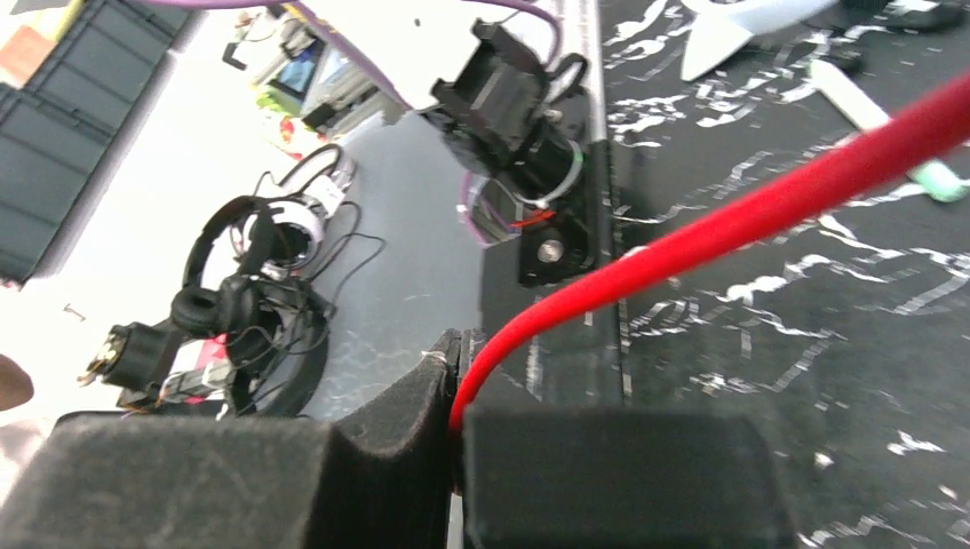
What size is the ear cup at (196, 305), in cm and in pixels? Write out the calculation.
Physical span: about 6.0 cm
Edge pixels: (193, 336), (199, 287)
Span in pixels = sqrt((199 - 193)^2 + (336 - 287)^2) = 49 px
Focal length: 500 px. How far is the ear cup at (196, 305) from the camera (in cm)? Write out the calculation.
Depth = focal length * physical span / span in pixels = 500 * 6.0 / 49 = 61.2 cm
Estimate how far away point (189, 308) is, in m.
0.59
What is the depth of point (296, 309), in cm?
61.2
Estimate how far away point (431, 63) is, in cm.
31.0
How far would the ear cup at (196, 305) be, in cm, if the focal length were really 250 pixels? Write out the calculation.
Depth = focal length * physical span / span in pixels = 250 * 6.0 / 49 = 30.6 cm
